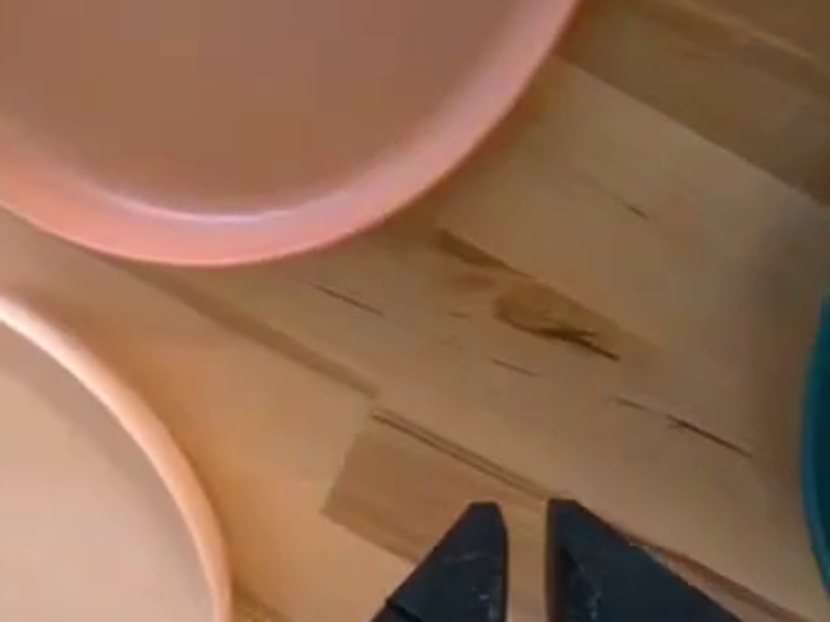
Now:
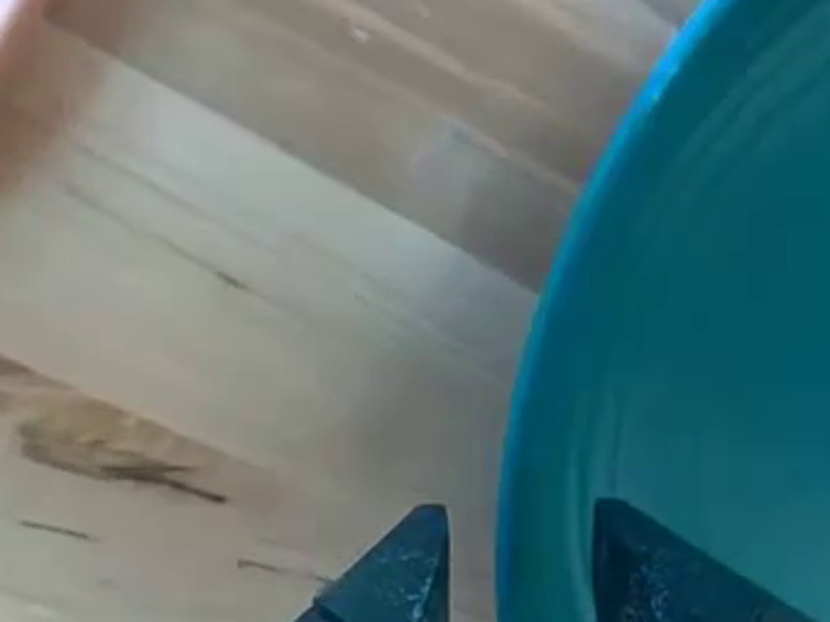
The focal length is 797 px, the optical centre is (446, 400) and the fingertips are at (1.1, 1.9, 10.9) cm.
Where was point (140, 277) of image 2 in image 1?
[581, 209]
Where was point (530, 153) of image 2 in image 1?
out of view
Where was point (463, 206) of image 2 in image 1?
[806, 159]
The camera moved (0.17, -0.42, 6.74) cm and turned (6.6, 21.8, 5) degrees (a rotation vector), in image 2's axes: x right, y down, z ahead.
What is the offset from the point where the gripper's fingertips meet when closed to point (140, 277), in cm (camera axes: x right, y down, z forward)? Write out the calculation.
Match in image 1: (581, 209)
Lens distortion: small
With the camera's turn undone = (581, 209) rotated by (-6.6, -21.8, -5) degrees = (261, 306)
Parallax in x = 261 − 140 = 121 px
Pixels from centre = 261 − 446 = -185 px
Depth = (focal length × move right − pixels from centre × move ahead) / parallax = (797 × 0.17 − (-185) × 6.74) / 121 = (135.49 − (-1246.9)) / 121 = 1382.39 / 121 = 11.4 cm
Right of the camera = (x − centre x) × depth / focal length = (140 − 446) × 11.4 / 797 = -4.4 cm
Down from the camera = (y − centre y) × depth / focal length = (277 − 400) × 11.4 / 797 = -1.8 cm
From the fingertips = (right, down, depth) − fingertips = (-4.4, -1.8, 11.4) − (1.1, 1.9, 10.9) = (-5.5, -3.7, 0.5) cm
If I closed now, would that point be between the fingertips? no
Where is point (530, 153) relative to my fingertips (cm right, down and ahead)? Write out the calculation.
Match in image 1: out of view, so can't triangulate
Depth ≈ 12.2 cm
Right of the camera = (x − centre x) × depth / focal length = (530 − 446) × 12.2 / 797 = 1.3 cm
Down from the camera = (y − centre y) × depth / focal length = (153 − 400) × 12.2 / 797 = -3.8 cm
From the fingertips = (right, down, depth) − fingertips = (1.3, -3.8, 12.2) − (1.1, 1.9, 10.9) = (0.2, -5.7, 1.3) cm
If I closed now, would that point be between the fingertips? no
